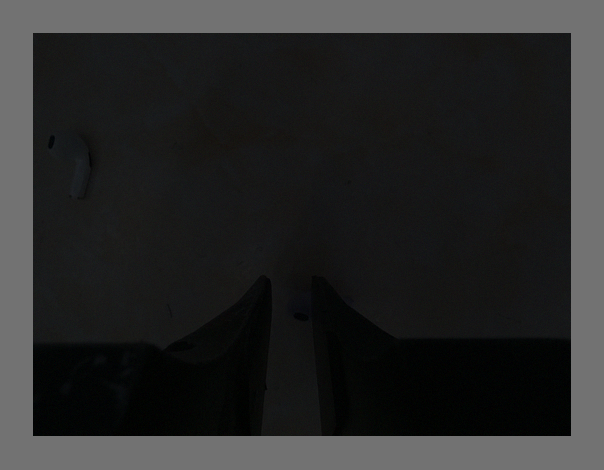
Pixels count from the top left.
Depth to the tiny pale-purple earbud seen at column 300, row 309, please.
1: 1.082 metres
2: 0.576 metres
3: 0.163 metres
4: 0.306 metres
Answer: 3
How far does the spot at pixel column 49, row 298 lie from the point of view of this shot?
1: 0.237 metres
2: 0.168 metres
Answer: 2
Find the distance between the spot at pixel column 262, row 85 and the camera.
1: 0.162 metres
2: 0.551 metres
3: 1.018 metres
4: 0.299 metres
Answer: 1
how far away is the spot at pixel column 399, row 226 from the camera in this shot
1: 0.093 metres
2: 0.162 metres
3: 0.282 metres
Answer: 2
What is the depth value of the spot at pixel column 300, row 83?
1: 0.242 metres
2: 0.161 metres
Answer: 2
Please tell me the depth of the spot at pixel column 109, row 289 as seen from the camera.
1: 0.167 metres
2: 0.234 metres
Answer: 1
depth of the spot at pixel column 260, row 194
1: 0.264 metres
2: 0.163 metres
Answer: 2
